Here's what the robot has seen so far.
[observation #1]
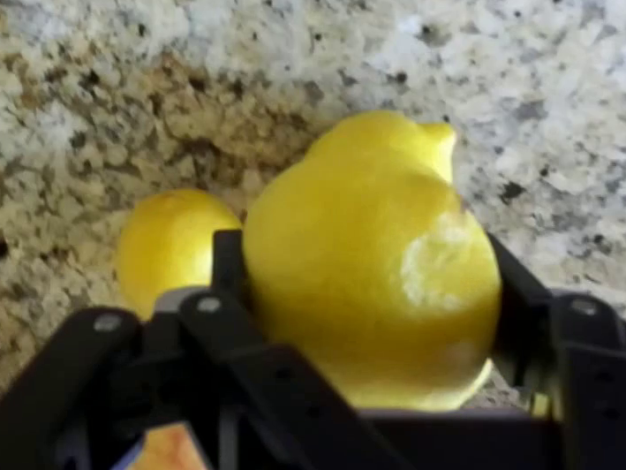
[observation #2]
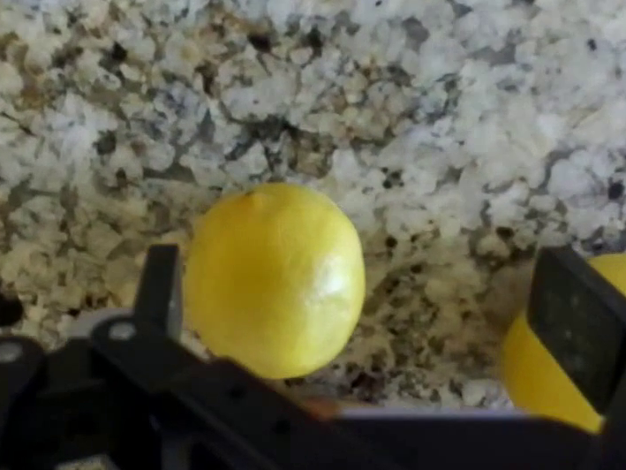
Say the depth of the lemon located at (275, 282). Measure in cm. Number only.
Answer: 18
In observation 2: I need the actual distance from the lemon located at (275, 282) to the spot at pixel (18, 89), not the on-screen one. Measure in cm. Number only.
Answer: 11
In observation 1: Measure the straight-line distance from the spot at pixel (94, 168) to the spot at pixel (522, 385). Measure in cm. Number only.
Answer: 22
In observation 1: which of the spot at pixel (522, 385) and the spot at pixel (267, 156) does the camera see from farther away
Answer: spot at pixel (267, 156)
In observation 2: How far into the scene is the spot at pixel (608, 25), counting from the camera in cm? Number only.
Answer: 22
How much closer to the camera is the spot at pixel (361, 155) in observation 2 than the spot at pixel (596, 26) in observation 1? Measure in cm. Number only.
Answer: 4
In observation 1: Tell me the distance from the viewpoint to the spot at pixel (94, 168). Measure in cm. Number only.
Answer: 29
